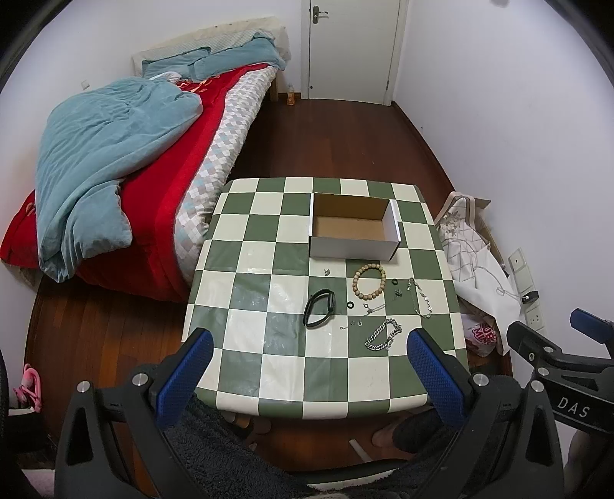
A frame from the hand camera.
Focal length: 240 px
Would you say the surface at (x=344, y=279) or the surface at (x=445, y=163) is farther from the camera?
The surface at (x=445, y=163)
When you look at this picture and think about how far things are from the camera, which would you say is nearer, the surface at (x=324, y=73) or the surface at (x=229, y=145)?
The surface at (x=229, y=145)
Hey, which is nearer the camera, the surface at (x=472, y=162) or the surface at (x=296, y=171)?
The surface at (x=472, y=162)
